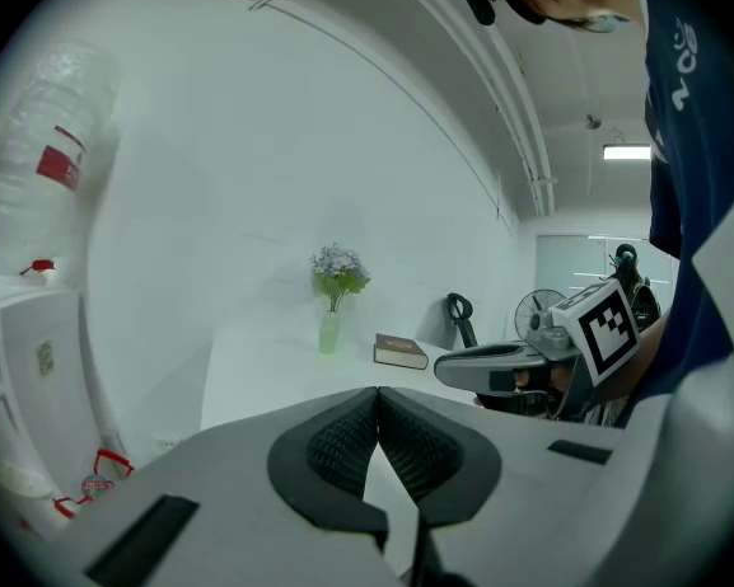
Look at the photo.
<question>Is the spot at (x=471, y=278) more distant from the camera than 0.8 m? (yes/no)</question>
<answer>Yes.</answer>
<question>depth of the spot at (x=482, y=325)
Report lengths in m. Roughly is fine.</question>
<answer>I'd estimate 1.69 m.</answer>
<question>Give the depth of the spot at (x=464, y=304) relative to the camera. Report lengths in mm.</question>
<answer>Maybe 1044 mm.</answer>
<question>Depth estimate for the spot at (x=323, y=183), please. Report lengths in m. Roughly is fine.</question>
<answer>Roughly 0.63 m from the viewpoint.</answer>
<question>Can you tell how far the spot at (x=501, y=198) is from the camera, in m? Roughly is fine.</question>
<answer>The depth is 1.91 m.</answer>
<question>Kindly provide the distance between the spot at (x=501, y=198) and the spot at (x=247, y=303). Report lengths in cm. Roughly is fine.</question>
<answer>~271 cm</answer>
